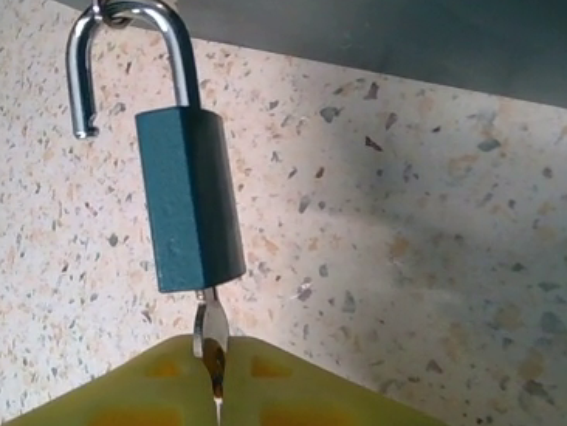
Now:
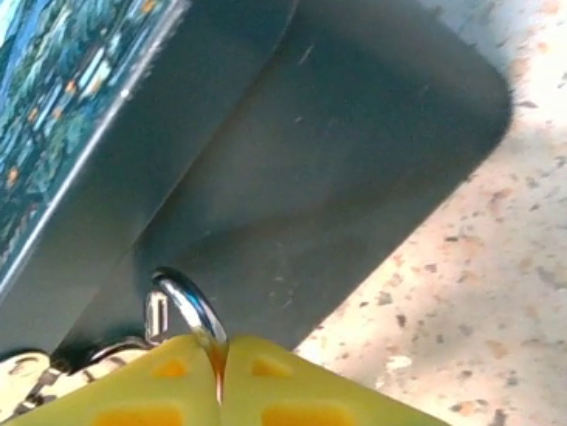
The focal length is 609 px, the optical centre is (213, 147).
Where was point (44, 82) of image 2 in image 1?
out of view
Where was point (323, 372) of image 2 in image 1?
on the gripper
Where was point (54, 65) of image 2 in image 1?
out of view
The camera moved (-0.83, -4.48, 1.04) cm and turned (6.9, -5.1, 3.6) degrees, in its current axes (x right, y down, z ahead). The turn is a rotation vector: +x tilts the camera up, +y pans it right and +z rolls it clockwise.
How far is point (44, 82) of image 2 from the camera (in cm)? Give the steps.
In image 1: out of view, so can't triangulate
Estimated depth ≈ 9.1 cm
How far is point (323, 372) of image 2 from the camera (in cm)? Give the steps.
In image 1: it moves with the camera, so can't triangulate
Estimated depth ≈ 7.9 cm
